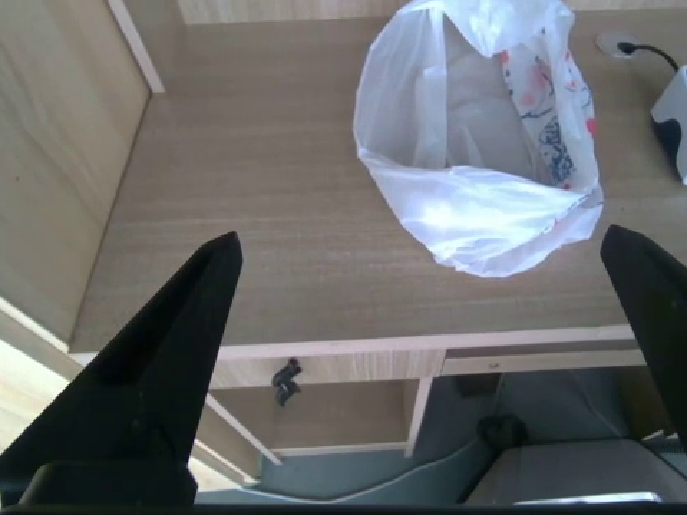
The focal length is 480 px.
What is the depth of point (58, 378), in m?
0.393
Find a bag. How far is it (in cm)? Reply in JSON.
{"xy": [476, 122], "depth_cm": 52.0}
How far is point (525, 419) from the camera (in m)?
1.044
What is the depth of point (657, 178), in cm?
48.6
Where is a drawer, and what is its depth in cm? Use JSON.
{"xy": [412, 363], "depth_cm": 48.7}
